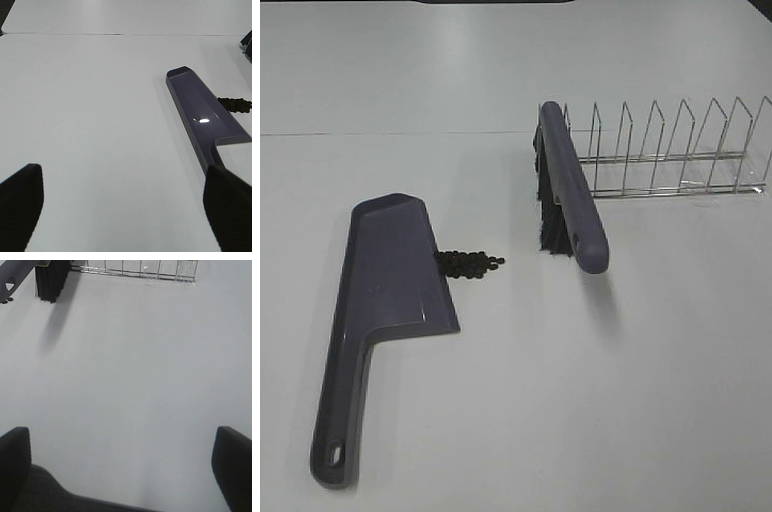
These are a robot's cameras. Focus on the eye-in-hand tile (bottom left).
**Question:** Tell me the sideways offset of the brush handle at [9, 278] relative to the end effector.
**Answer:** I'd say 14.0 cm to the left.

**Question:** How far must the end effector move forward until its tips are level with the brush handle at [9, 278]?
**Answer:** Something like 26.7 cm.

